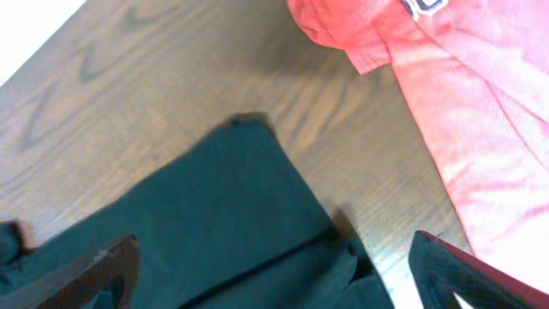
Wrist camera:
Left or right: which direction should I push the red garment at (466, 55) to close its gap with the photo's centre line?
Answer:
Left
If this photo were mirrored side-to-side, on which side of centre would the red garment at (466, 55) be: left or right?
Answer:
Left
